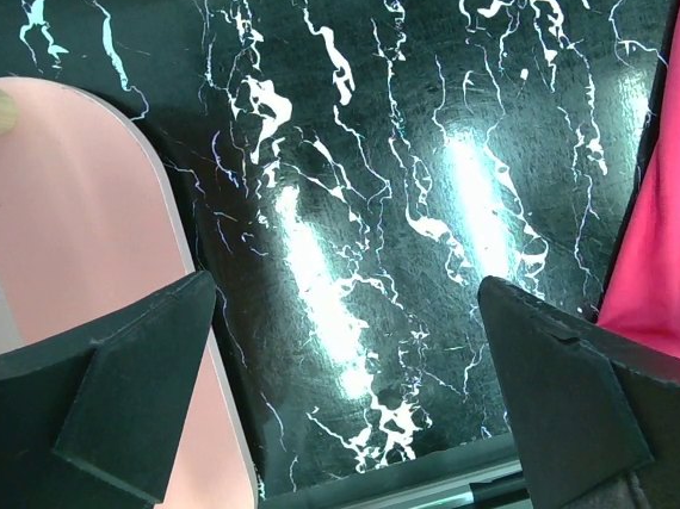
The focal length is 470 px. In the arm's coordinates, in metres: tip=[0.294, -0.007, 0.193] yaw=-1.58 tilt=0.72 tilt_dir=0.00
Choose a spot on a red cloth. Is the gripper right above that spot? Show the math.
Red cloth: at (669, 291)
Going straight down, the gripper lands at: (349, 217)
Error right in the picture ≈ 0.228 m
Error up in the picture ≈ -0.048 m
Picture right, in the arm's axes = (cos(yaw), sin(yaw)) = (cos(-1.58), sin(-1.58)) = (-0.009, -1.000)
Picture up, in the arm's axes = (-sin(yaw), cos(yaw)) = (1.000, -0.009)
Move = error right × picture right + error up × picture up = 0.228 × (-0.009, -1.000) + (-0.048) × (1.000, -0.009) = (-0.050, -0.228) m
New position = tip + move = (0.294, -0.007) + (-0.050, -0.228) = (0.244, -0.235) m
Distance to move = √((-0.050)² + (-0.228)²) = 0.233 m
Lined up (within 0.02 m)? 0.233 ≥ 0.02, so no
